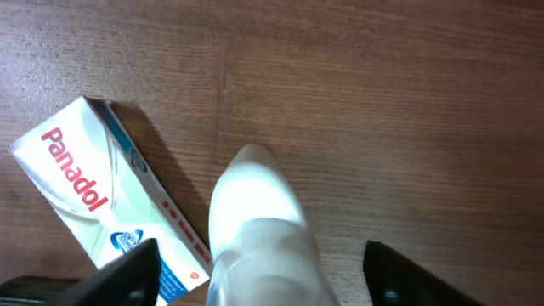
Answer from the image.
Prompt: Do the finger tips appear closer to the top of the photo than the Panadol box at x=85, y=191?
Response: no

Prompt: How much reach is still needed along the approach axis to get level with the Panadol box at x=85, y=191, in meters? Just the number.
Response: 0.048

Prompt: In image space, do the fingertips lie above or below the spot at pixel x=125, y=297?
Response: above

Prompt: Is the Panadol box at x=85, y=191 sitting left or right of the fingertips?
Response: left

